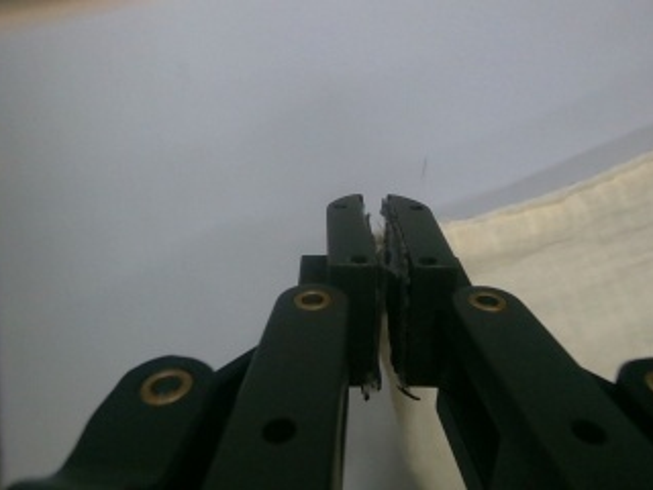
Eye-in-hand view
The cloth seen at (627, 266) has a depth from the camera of 5.6 in.
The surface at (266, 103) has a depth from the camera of 6.5 in.
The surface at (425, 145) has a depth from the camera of 6.3 in.
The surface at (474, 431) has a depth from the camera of 2.7 in.
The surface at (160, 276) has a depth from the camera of 5.3 in.
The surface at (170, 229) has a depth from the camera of 5.6 in.
